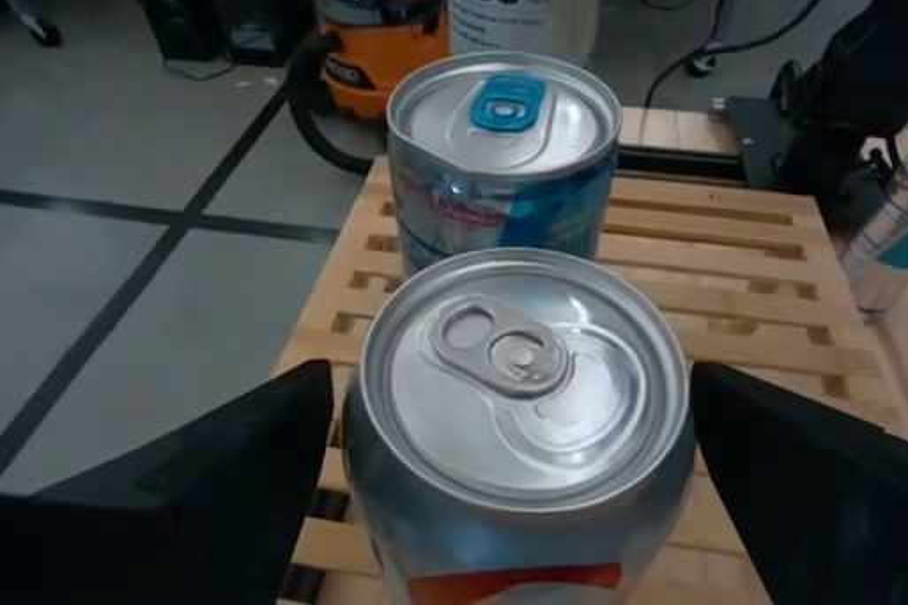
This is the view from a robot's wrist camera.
Hey, if I want the gripper to keep clear of the blue-topped can at (501,119), should it head down or up in the picture?

Down.

Please state how far the Diet Coke can at (521,367) has to travel left/right, up/down and forward/back, in directions relative to the camera, to get to the blue-topped can at (501,119).

Left 0.2 centimetres, up 4.9 centimetres and forward 3.0 centimetres.

